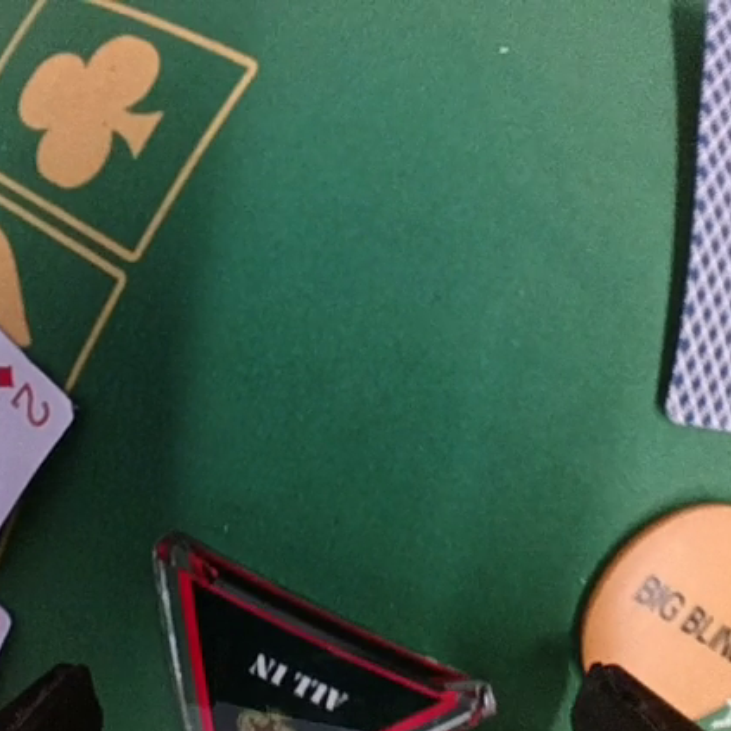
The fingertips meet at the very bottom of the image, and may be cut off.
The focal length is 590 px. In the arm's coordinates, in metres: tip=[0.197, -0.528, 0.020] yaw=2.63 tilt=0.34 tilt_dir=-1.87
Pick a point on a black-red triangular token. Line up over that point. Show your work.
Black-red triangular token: at (299, 700)
Where the gripper would land: (341, 680)
Offset right in the picture ≈ -0.007 m
Offset up in the picture ≈ -0.005 m
Picture right, in the arm's axes = (cos(yaw), sin(yaw)) = (cos(2.63), sin(2.63)) = (-0.872, 0.490)
Picture up, in the arm's axes = (-sin(yaw), cos(yaw)) = (-0.490, -0.872)
Move = offset right × picture right + offset up × picture up = -0.007 × (-0.872, 0.490) + (-0.005) × (-0.490, -0.872) = (0.009, 0.001) m
Target = tip + move = (0.197, -0.528) + (0.009, 0.001) = (0.206, -0.527) m
Length of the move = √(0.009² + 0.001²) = 0.009 m
Lined up before the move (within 0.02 m)? 0.009 < 0.02, so yes
